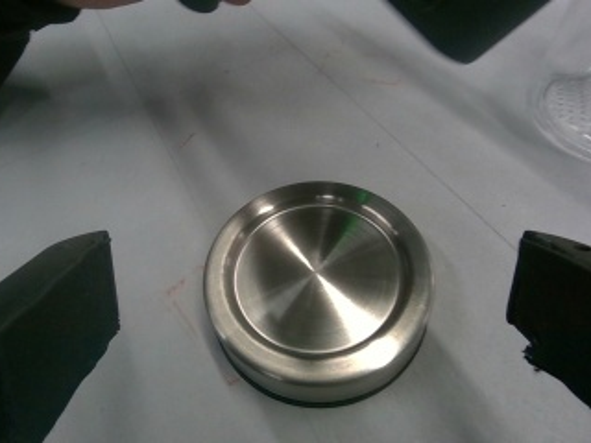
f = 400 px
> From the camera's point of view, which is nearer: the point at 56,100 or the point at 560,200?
The point at 560,200.
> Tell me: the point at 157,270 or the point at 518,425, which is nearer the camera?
The point at 518,425.
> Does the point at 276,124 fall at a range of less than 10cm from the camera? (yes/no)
No.
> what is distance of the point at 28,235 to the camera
16.8cm.
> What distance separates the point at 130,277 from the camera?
15.1cm.
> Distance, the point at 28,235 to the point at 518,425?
19.2cm.
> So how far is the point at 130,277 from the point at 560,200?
16.7cm.
